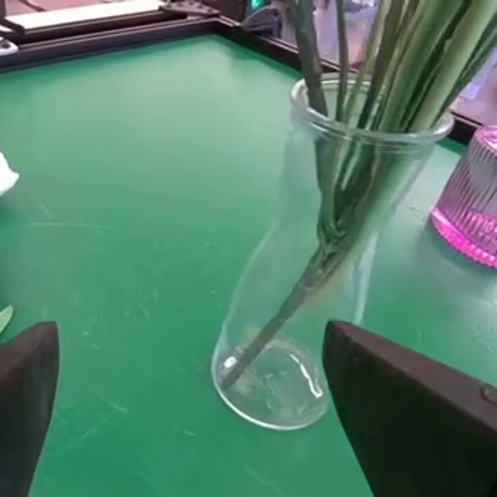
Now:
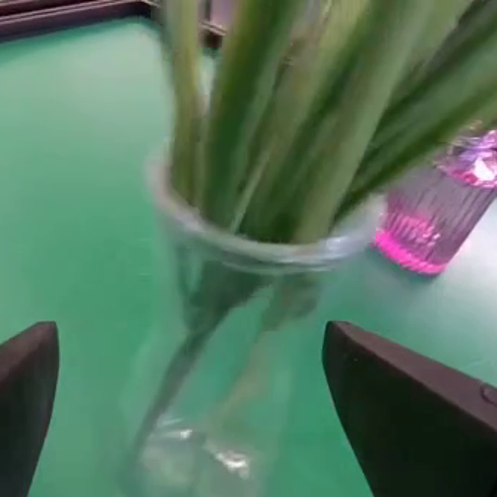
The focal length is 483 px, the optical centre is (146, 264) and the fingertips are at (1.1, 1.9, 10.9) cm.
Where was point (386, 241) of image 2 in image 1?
[456, 237]
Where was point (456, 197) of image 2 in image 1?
out of view
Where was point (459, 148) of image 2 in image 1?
out of view
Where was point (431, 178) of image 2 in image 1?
out of view
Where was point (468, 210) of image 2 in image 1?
out of view
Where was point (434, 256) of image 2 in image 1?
out of view
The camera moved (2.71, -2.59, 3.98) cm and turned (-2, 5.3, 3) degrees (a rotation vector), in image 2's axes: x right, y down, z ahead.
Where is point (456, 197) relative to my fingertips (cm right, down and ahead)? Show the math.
Match in image 1: out of view, so can't triangulate
Depth by eye ≈ 25.5 cm
Right of the camera ≈ 16.6 cm
Down from the camera ≈ -3.6 cm
Offset = (right, down, depth) − fingertips = (16.6, -3.6, 25.5) − (1.1, 1.9, 10.9) = (15.5, -5.5, 14.6) cm
Is that point where the fingertips would close? no
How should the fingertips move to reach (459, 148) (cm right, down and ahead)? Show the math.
Match in image 1: out of view, so can't triangulate
Depth by eye ≈ 25.0 cm
Right of the camera ≈ 16.4 cm
Down from the camera ≈ -6.0 cm
Offset = (right, down, depth) − fingertips = (16.4, -6.0, 25.0) − (1.1, 1.9, 10.9) = (15.3, -7.9, 14.1) cm
Is that point where the fingertips would close? no
